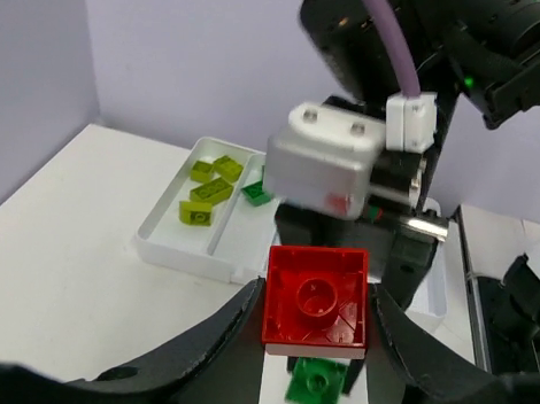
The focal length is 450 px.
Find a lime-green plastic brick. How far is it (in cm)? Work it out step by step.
Pixel: (195, 214)
Edge pixels: (179, 213), (211, 213)
Span in pixels = 211 − 179 = 32 px
Actual span ≈ 4.7 cm
Distance from the camera = focal length × actual span / span in pixels = 450 × 4.7 / 32 = 66.1 cm
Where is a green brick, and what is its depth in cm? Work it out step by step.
Pixel: (316, 383)
Edge pixels: (292, 376), (341, 391)
Span in pixels = √((341 − 292)² + (391 − 376)²) = 51 px
Actual span ≈ 3.0 cm
Distance from the camera = focal length × actual span / span in pixels = 450 × 3.0 / 51 = 26.5 cm
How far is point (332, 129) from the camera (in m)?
0.169
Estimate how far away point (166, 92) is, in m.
0.783
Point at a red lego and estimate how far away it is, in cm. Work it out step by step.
Pixel: (316, 285)
Edge pixels: (313, 356), (317, 247)
Span in pixels = √((317 − 313)² + (356 − 247)²) = 109 px
Actual span ≈ 3.4 cm
Distance from the camera = focal length × actual span / span in pixels = 450 × 3.4 / 109 = 14.0 cm
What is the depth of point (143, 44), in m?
0.728
